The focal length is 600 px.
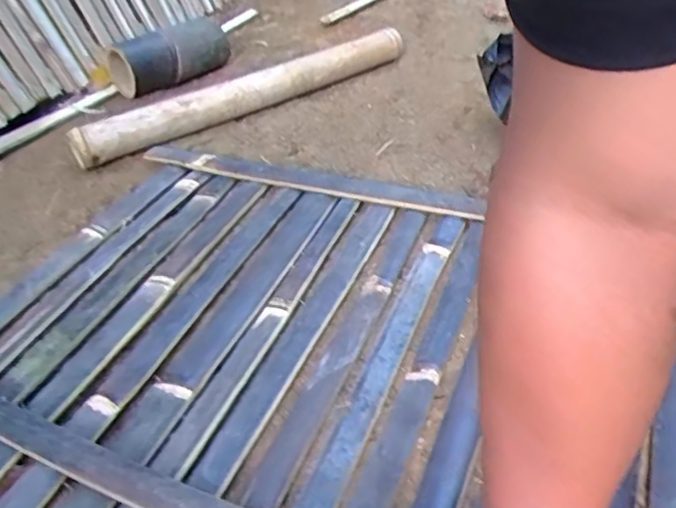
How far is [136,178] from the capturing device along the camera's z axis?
0.905 metres

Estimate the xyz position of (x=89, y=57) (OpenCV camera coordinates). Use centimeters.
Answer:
(-52.7, -41.7, 126.7)

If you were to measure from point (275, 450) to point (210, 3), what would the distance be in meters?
1.201

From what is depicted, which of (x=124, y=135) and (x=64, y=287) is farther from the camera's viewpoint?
(x=124, y=135)

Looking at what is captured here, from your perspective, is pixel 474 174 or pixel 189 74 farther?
pixel 189 74

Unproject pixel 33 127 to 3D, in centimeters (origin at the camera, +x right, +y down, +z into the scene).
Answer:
(-53.5, -22.3, 105.1)

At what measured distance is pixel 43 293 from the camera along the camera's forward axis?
0.671m

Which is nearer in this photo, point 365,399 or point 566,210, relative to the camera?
point 566,210

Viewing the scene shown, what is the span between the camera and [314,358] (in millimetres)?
553

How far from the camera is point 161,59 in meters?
1.070

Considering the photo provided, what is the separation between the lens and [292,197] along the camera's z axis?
2.482 feet

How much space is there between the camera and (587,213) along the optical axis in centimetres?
24.7

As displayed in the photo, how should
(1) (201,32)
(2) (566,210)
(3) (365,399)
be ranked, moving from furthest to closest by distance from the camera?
(1) (201,32)
(3) (365,399)
(2) (566,210)

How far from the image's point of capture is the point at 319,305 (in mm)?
600

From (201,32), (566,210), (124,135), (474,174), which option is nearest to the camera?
(566,210)

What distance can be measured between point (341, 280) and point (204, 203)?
0.803ft

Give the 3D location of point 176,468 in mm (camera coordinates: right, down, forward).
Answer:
(-128, 170, 475)

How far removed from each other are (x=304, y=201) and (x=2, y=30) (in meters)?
0.777

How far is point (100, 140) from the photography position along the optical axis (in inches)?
34.52

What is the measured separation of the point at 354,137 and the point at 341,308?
0.365m

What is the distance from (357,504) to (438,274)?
0.845 ft

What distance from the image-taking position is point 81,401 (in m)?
0.553

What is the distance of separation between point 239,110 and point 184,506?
2.187ft
